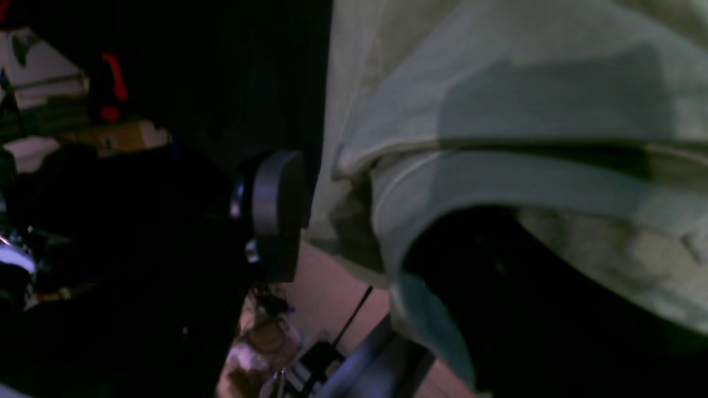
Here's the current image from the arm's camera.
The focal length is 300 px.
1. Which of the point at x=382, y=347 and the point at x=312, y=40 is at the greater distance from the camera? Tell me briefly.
The point at x=382, y=347 is farther.
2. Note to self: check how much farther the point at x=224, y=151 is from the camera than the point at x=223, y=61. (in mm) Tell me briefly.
Around 51 millimeters, I think.
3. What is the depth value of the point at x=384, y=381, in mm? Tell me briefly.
I'd estimate 242 millimeters.
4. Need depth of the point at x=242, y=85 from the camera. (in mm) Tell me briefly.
Depth: 234 millimeters.
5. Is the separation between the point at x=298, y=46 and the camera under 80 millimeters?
Nope.
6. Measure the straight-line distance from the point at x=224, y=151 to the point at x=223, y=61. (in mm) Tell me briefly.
That's roughly 83 millimeters.
